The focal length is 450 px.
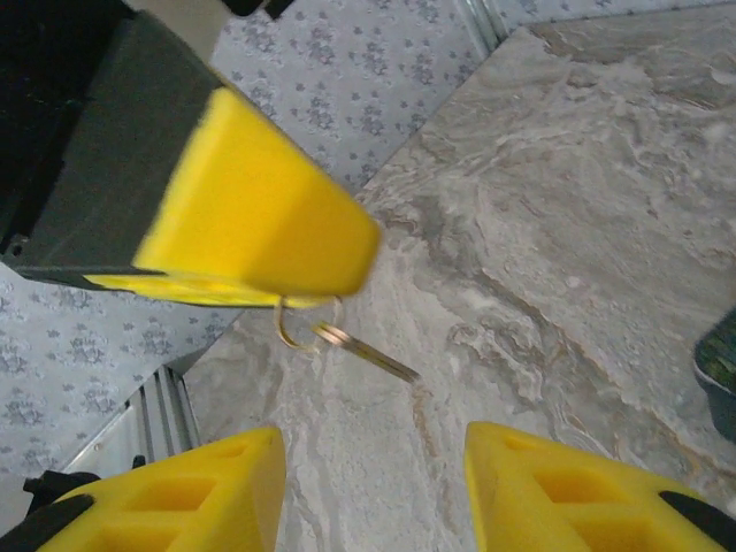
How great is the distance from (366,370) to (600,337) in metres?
0.206

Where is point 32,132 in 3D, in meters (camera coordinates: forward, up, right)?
(0.096, 0.031, -0.073)

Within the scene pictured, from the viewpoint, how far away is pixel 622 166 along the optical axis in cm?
39.7

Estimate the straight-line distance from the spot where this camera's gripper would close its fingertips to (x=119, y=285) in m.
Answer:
0.068

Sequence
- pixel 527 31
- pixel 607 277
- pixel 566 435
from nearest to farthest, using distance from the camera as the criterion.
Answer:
pixel 566 435, pixel 607 277, pixel 527 31

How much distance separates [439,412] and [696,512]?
30.7 centimetres

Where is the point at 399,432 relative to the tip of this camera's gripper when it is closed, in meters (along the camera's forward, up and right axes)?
(0.272, -0.092, 0.023)

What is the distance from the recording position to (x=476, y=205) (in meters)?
0.479

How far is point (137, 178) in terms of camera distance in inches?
3.18

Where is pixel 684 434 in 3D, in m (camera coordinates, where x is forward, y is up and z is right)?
(0.255, -0.091, 0.181)

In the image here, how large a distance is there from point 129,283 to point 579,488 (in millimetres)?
96

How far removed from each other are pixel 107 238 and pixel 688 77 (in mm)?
512

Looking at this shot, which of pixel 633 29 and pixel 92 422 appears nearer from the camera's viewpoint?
pixel 633 29

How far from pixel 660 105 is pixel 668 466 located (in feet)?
1.083

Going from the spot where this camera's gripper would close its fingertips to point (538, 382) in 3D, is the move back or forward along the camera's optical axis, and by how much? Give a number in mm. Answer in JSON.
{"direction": "forward", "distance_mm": 230}

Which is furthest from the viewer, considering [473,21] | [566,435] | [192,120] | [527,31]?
[473,21]

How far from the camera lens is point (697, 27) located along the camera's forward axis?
448 mm

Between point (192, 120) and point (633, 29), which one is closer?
point (192, 120)

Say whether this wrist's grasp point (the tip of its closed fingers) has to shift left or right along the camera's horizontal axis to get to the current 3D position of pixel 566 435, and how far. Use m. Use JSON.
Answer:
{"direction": "right", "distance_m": 0.127}

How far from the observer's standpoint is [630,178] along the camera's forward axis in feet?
1.262

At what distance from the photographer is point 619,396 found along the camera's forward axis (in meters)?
0.287

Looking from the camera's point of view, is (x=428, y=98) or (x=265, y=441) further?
(x=428, y=98)

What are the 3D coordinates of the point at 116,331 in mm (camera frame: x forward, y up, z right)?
(620, -77, -352)

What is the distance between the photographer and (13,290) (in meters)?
0.542

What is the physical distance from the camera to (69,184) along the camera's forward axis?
8.9 centimetres

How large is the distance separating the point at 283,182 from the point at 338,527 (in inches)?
13.36

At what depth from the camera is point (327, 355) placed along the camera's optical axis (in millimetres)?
471
